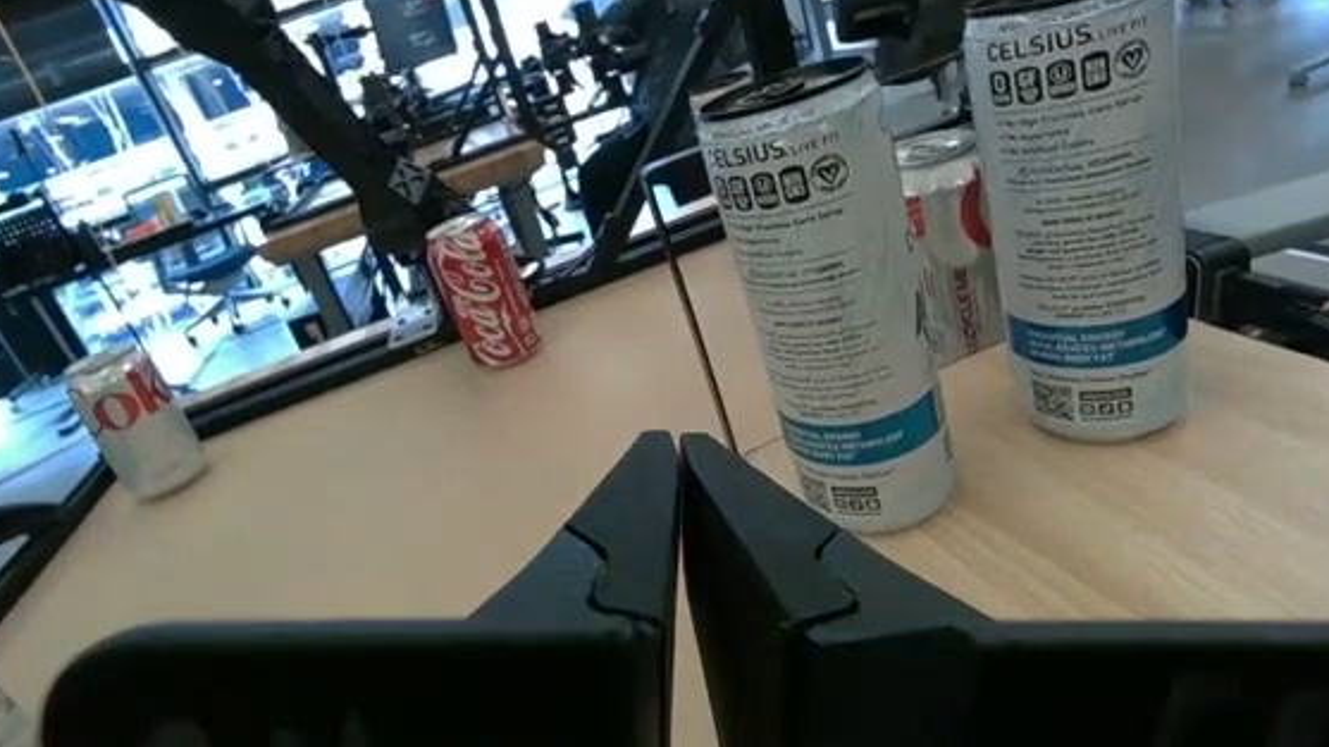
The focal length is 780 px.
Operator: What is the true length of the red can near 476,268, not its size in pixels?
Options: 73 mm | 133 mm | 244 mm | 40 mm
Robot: 133 mm
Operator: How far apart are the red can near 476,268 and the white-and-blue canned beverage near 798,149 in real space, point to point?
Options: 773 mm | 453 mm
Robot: 453 mm
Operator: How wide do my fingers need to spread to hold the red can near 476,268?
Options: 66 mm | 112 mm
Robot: 66 mm
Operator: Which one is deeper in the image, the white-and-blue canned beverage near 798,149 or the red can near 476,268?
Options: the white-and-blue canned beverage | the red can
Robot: the red can
